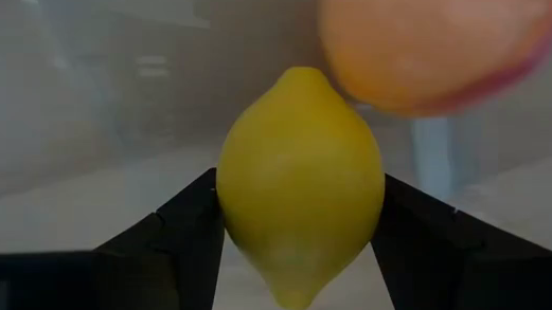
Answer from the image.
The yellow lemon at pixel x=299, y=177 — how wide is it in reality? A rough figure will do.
4 cm
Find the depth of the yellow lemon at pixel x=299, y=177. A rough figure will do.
8 cm
